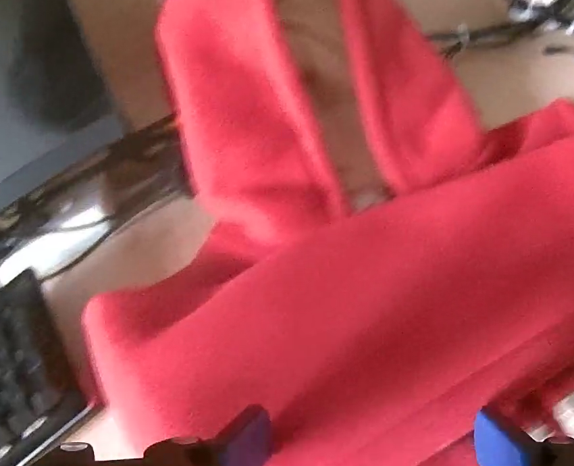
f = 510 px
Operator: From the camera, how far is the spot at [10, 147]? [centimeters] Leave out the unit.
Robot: 27.3
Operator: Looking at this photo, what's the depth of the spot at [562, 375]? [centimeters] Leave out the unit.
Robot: 16.7
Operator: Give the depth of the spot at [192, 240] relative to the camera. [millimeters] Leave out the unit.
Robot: 340
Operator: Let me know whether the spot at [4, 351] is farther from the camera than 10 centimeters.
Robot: Yes.
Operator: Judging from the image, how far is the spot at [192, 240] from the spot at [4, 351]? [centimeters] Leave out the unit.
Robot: 14.4
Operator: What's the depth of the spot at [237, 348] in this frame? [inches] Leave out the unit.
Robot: 7.5
